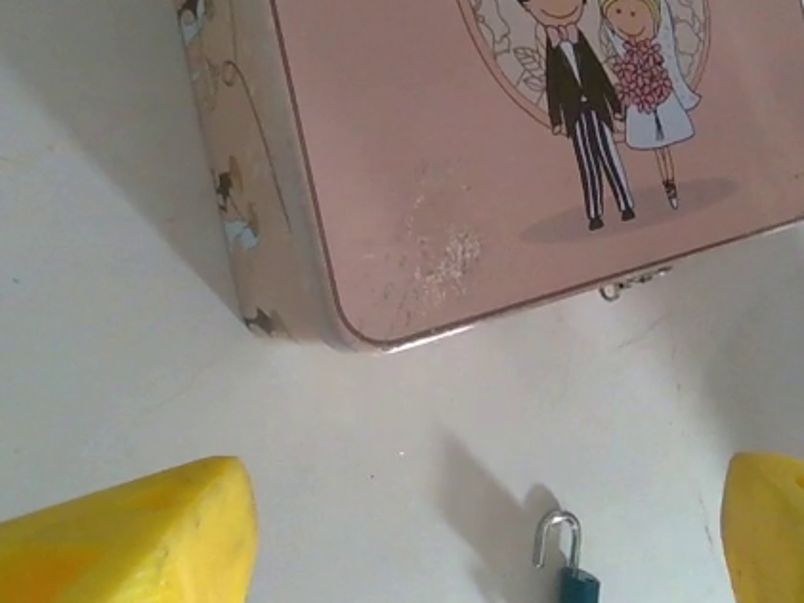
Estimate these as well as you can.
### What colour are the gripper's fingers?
Yellow

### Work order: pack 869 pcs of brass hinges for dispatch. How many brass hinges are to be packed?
869 pcs

### how far to strafe and how far to raise or lower to aim at the padlock seen at [575, 598]
0.039 m to the right and 0.204 m down, roughly.

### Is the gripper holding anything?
No, the gripper is open and nothing is between its fingers.

### At what distance from the camera does the padlock seen at [575, 598] appear?
0.308 m, roughly.

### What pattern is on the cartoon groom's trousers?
They have dark and white vertical stripes.

